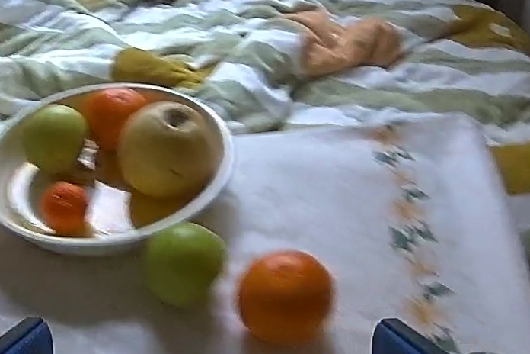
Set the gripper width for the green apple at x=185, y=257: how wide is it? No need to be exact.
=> Around 47 millimeters.
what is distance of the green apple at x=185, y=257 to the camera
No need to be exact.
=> Around 336 millimeters.
